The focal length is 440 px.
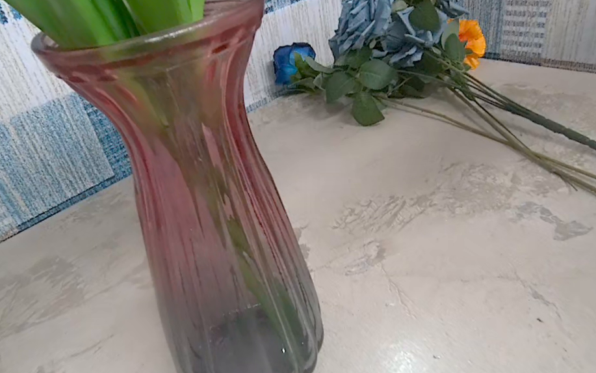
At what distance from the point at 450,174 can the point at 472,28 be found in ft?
0.980

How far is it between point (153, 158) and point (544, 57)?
68.6 centimetres

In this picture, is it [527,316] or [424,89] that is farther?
[424,89]

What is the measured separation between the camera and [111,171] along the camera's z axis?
60.1 cm

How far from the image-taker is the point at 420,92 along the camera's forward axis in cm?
61.9

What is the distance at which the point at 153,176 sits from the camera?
0.201 m

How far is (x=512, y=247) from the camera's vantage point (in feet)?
1.160

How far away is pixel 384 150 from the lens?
519 mm

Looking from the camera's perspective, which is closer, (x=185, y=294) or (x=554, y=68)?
(x=185, y=294)

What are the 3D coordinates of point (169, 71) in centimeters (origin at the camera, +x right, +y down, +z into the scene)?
(-4.7, -3.8, 16.6)

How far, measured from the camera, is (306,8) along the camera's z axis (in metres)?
0.751

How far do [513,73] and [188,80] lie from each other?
586 millimetres

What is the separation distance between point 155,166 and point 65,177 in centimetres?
43.4

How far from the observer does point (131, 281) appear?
397 mm

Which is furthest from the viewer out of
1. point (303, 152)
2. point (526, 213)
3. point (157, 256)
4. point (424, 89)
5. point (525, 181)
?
point (424, 89)

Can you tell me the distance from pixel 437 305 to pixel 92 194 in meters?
0.434

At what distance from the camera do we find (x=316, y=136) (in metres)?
0.574

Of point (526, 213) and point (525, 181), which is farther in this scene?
point (525, 181)

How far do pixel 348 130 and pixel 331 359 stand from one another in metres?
0.334

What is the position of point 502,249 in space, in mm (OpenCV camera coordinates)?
(166, 49, 353)

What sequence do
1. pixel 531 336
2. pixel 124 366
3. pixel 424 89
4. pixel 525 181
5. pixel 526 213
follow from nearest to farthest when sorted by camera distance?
pixel 531 336 < pixel 124 366 < pixel 526 213 < pixel 525 181 < pixel 424 89

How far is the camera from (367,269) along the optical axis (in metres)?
0.358

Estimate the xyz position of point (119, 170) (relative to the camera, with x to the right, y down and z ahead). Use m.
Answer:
(-0.246, -0.017, 0.607)
